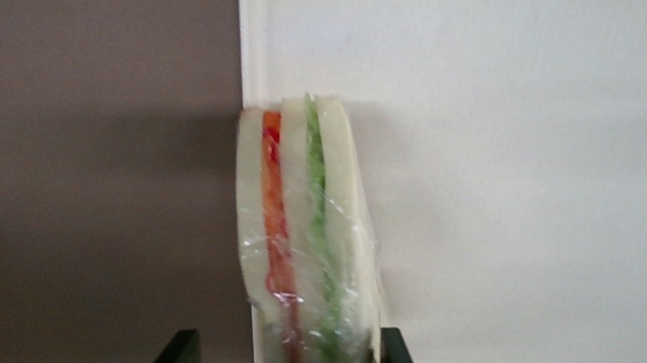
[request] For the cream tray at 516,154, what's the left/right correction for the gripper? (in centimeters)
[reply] right: 9.9 centimeters
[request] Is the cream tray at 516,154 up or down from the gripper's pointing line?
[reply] up
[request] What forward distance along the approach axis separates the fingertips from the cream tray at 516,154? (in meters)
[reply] 0.061 meters
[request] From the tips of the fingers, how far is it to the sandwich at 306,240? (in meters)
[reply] 0.046 meters
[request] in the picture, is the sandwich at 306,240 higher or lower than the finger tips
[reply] higher
